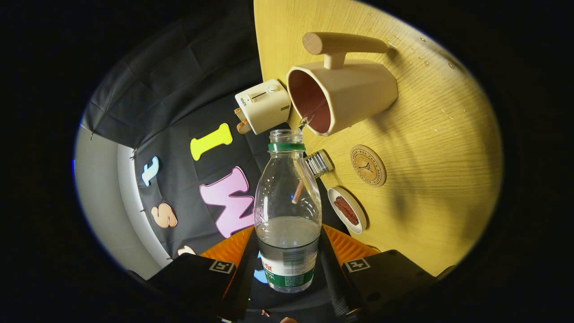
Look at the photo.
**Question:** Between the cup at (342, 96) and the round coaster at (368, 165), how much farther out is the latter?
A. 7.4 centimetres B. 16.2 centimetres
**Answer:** B. 16.2 centimetres

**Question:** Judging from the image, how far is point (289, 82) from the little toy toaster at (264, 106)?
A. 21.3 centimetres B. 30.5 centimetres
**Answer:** B. 30.5 centimetres

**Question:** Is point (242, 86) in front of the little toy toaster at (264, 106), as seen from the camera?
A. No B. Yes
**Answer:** A. No

